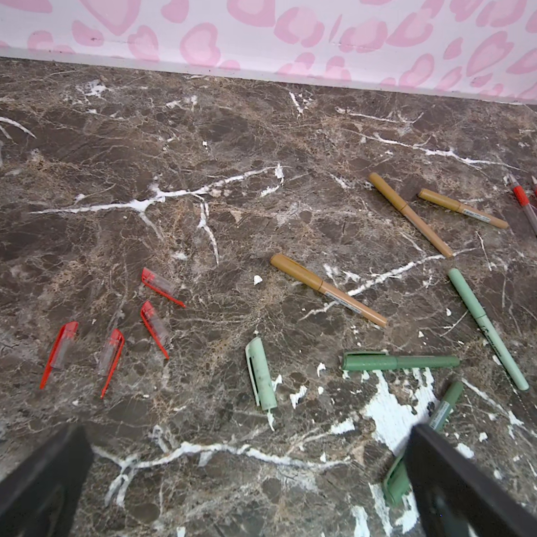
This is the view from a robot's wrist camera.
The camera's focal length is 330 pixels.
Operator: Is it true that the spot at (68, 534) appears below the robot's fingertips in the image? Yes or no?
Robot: yes
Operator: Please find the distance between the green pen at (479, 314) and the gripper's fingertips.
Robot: roughly 0.396 m
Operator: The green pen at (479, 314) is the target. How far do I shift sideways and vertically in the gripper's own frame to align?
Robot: right 0.277 m and down 0.141 m
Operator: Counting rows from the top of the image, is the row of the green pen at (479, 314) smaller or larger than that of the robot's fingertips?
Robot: smaller
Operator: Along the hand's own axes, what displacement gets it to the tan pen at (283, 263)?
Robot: right 0.046 m, down 0.075 m and forward 0.243 m
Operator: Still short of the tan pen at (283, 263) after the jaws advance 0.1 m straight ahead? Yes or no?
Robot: yes
